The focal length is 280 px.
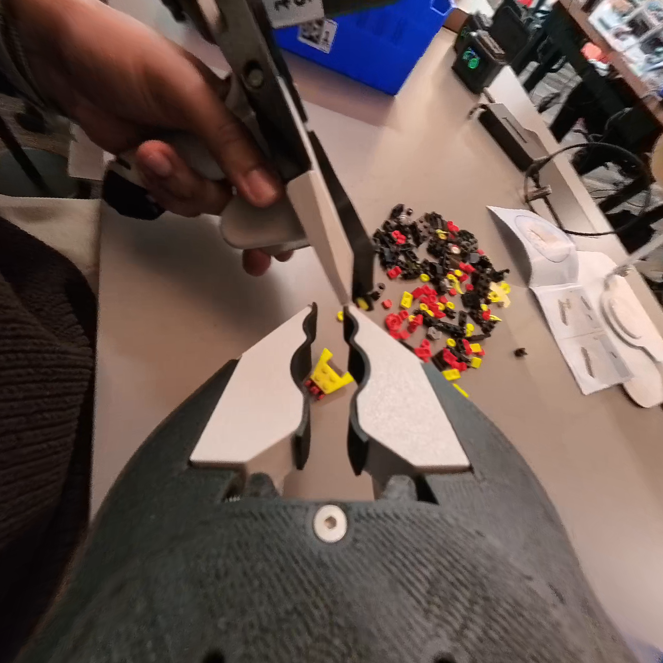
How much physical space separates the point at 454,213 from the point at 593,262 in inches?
10.40

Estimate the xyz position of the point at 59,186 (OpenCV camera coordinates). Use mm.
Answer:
(-813, -434, 833)

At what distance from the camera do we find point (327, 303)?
23.3 centimetres

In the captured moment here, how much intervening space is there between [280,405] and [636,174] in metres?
2.358

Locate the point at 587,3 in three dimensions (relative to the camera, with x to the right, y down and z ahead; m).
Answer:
(1.241, -1.587, 1.346)

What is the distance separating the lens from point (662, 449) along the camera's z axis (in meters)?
0.324

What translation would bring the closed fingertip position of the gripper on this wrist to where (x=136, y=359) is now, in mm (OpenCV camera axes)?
(-118, 31, 16)

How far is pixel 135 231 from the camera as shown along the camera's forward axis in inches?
7.72

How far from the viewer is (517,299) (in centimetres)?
33.2

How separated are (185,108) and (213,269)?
0.102 m

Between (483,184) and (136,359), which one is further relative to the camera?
(483,184)

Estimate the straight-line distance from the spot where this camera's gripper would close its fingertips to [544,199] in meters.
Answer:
0.517

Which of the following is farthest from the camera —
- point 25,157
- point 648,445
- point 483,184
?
point 25,157

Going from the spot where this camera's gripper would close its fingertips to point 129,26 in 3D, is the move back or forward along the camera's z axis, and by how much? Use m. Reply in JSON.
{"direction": "back", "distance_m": 0.033}

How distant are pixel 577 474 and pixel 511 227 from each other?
28.8 cm

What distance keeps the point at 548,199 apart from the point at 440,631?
2.014 ft

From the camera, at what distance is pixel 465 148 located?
1.400 ft

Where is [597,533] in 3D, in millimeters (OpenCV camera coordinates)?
(234, 178, 245)

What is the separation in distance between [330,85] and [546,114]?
265.4 cm

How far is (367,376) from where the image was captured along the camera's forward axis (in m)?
0.089

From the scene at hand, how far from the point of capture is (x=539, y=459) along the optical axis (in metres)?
0.253

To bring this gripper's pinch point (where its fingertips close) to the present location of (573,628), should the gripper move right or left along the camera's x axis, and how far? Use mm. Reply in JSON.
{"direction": "right", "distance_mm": 34}

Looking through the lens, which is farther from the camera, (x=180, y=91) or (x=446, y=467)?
(x=180, y=91)

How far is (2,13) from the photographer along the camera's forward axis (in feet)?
0.384

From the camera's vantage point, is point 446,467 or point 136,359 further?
point 136,359

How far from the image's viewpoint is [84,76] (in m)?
0.126

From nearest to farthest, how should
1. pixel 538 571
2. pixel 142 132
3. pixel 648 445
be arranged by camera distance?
pixel 538 571 → pixel 142 132 → pixel 648 445
